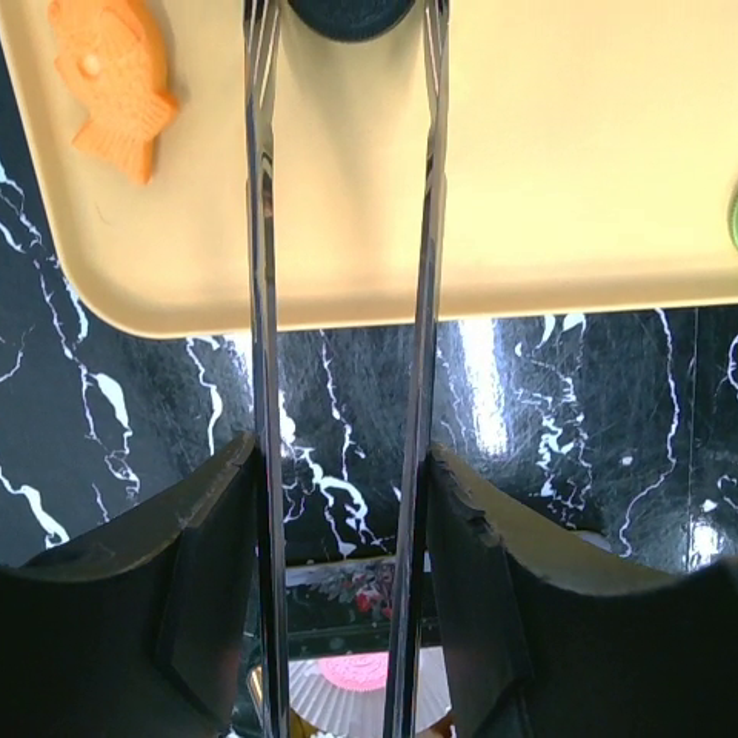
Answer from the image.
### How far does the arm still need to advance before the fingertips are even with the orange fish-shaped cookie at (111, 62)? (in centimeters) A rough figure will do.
12 centimeters more.

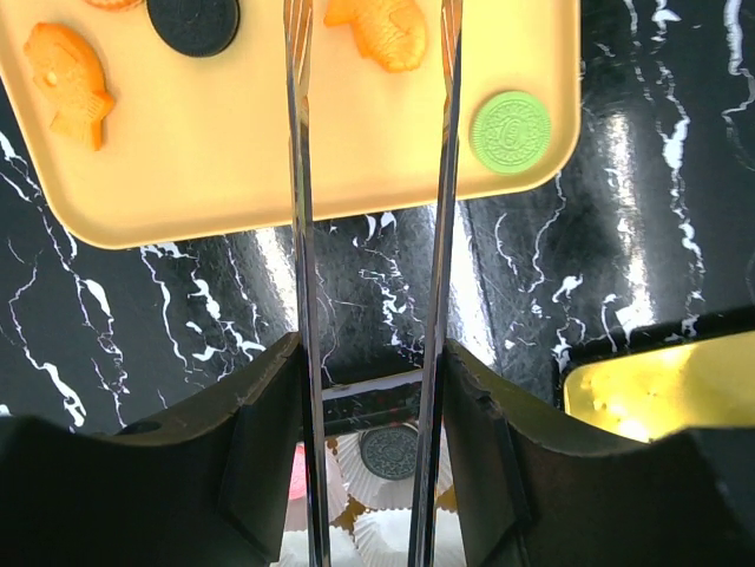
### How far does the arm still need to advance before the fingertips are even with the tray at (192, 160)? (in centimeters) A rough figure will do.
15 centimeters more.

